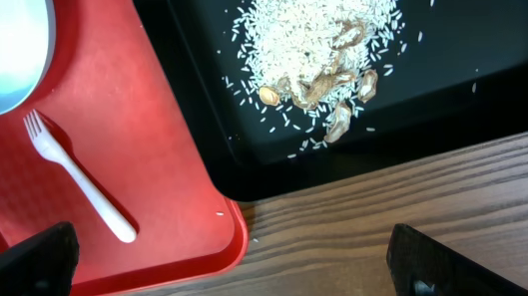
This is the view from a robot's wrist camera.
From the fingertips, the distance to the black tray at (487,26) comes to 0.228 m.
In the pointing direction, the distance still to close between the jaws and the red tray at (103,96) is 0.195 m.
The TCP must translate sideways to align with the red tray at (103,96), by 0.115 m to the left.
